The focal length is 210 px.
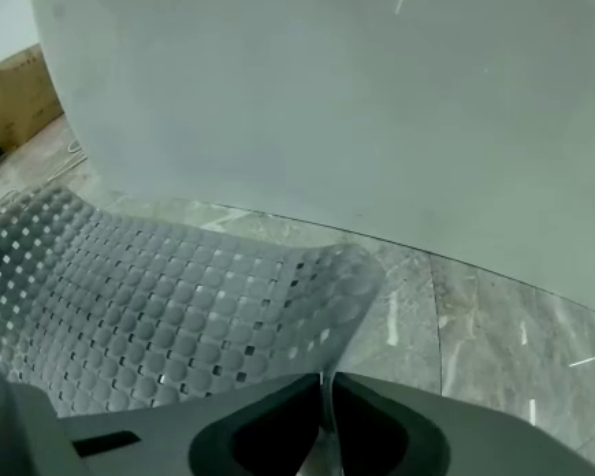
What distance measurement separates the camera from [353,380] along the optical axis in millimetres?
82

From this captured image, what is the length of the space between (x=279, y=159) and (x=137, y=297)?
0.242m

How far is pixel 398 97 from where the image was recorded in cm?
16.5

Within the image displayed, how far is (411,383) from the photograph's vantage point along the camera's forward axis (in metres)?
0.169

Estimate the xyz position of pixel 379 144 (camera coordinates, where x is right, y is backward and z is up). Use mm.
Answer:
(83, -201, 101)

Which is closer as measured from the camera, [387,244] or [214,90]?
[214,90]

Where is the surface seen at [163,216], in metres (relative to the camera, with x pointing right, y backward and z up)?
(-0.214, -0.310, 0.038)

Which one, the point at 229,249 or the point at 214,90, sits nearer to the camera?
the point at 214,90

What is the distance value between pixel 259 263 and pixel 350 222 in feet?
0.455

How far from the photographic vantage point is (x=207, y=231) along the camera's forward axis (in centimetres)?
29.2

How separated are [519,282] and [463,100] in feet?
1.165

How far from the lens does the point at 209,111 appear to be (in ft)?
0.719

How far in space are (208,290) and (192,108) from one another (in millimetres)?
214

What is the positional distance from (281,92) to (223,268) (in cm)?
20.7

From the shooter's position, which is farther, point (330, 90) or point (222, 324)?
point (222, 324)

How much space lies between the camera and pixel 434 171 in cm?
19.9

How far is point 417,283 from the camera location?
9.86 inches

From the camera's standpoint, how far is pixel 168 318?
0.210 meters

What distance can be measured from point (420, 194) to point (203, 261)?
285mm

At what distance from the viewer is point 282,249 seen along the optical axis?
27.6 cm

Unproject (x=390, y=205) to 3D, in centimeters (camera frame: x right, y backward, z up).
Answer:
(11.8, -24.9, 4.4)
